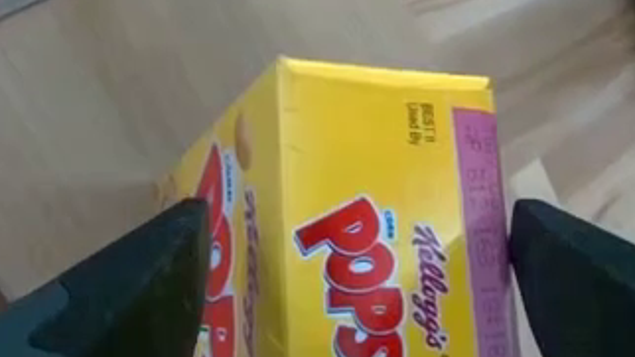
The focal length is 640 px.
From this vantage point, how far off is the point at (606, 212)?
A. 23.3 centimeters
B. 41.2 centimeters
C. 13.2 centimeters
B
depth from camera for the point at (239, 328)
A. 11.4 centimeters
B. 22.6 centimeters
A
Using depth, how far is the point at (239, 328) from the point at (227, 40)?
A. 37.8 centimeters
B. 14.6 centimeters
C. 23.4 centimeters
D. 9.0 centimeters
B
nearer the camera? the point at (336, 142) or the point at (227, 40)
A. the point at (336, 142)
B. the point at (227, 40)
A
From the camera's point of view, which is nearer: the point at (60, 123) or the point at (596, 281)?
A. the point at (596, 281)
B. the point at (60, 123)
A
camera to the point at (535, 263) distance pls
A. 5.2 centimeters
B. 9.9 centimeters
B
